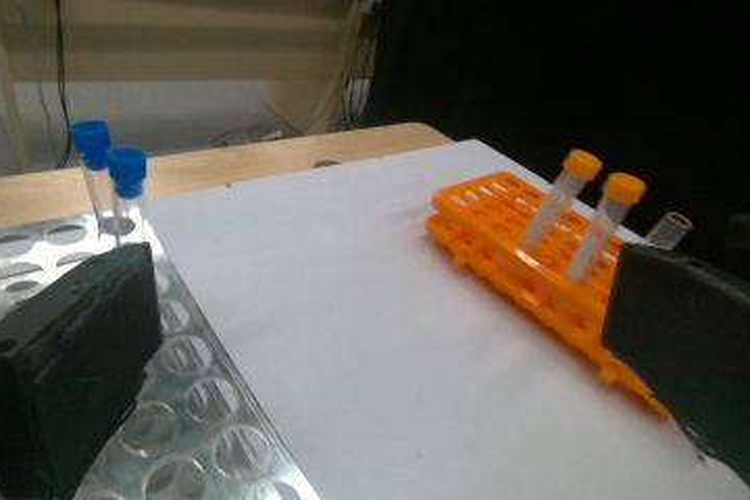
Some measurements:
The blue cap near x=88, y=132 has a width of 14 millimeters.
Tip to tip, the blue cap near x=88, y=132 measures about 21 millimeters.
